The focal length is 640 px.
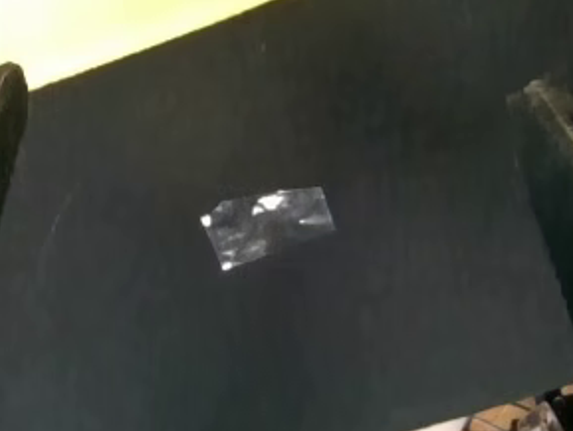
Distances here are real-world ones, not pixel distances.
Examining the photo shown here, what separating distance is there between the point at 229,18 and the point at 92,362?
7.93 inches

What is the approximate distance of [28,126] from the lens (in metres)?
0.287

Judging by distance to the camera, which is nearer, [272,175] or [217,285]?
[272,175]

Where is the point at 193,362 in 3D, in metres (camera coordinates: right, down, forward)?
(-0.051, 0.078, 0.347)

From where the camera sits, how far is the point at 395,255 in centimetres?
31.4

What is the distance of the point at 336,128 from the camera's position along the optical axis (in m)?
0.286

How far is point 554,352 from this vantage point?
336 millimetres

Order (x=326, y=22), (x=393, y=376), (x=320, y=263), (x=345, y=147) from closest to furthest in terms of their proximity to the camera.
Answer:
(x=326, y=22), (x=345, y=147), (x=320, y=263), (x=393, y=376)

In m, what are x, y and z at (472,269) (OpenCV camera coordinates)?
(0.086, 0.024, 0.317)

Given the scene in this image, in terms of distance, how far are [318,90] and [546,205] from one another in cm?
17.5

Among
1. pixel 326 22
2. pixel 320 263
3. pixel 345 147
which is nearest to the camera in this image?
pixel 326 22

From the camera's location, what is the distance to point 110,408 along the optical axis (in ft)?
1.191

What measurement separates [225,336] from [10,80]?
24.6cm

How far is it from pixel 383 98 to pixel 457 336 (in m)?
0.129

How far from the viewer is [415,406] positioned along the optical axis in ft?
1.161

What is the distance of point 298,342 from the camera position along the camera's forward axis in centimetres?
33.9

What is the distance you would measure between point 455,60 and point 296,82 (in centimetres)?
6.6

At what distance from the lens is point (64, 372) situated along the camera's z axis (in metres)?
0.352

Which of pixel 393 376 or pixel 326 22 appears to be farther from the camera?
pixel 393 376

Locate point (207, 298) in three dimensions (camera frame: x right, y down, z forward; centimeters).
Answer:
(-4.1, 4.2, 32.8)

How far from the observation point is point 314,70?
0.274m

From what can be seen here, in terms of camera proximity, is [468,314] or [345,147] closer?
[345,147]

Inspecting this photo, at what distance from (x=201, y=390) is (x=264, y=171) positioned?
134mm
